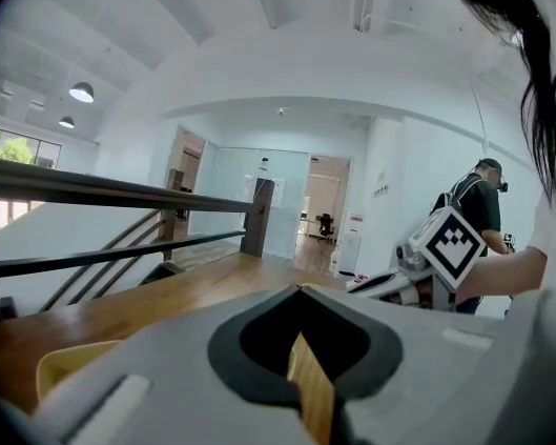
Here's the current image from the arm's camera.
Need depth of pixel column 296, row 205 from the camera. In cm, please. 332cm
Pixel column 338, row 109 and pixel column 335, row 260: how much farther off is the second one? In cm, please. 139cm
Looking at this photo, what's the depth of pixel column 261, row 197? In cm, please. 147cm
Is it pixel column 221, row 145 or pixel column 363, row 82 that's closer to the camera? Pixel column 363, row 82
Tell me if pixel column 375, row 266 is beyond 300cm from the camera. No
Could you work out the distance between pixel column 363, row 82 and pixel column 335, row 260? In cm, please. 264cm
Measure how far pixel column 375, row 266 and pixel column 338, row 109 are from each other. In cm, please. 169cm
